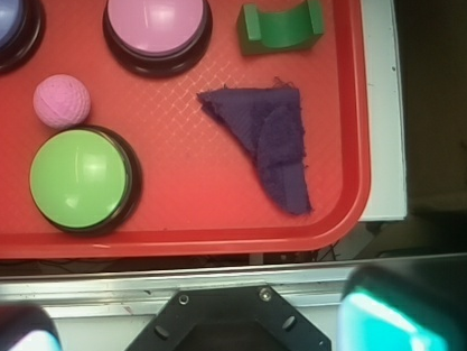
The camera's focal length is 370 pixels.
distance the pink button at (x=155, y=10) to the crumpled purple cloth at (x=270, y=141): 4.9 inches
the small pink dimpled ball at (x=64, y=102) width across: 1.6 inches
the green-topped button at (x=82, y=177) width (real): 3.0 inches
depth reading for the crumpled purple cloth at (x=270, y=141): 10.8 inches
